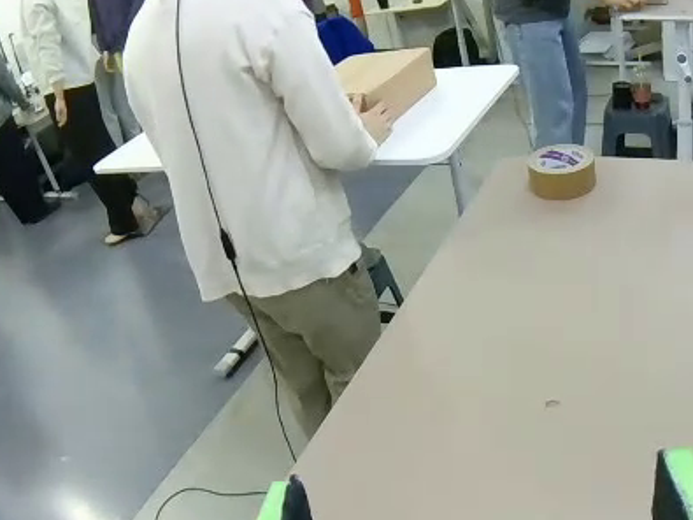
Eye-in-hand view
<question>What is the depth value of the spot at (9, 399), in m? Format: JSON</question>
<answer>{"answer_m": 2.415}</answer>
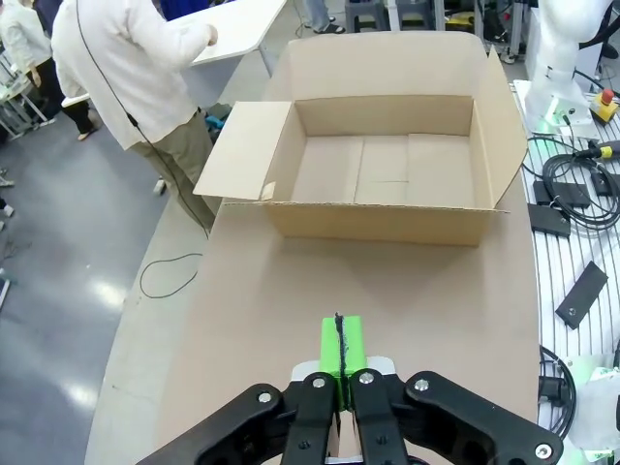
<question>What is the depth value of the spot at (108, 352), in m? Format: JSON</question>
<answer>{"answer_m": 1.566}</answer>
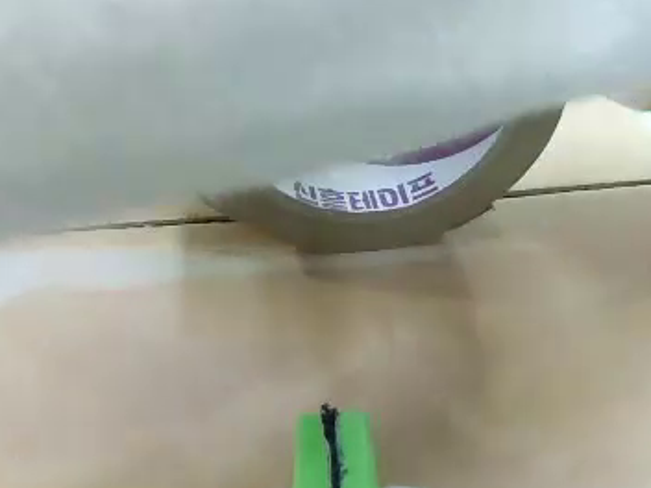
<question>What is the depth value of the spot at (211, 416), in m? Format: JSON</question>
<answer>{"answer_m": 0.167}</answer>
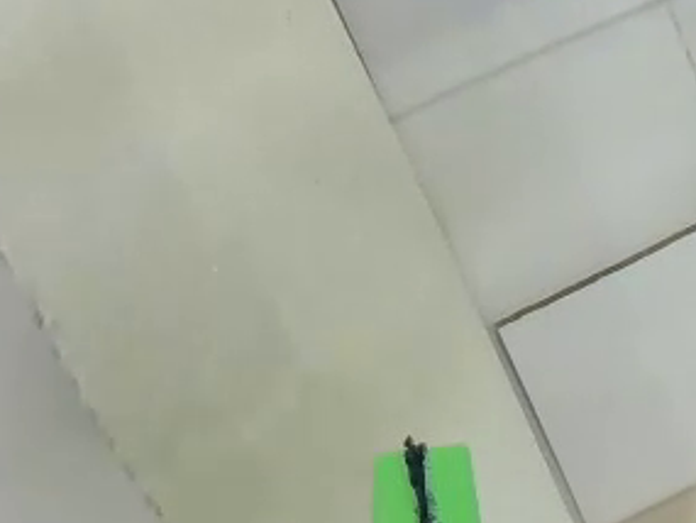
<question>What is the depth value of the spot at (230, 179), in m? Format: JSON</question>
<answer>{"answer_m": 0.194}</answer>
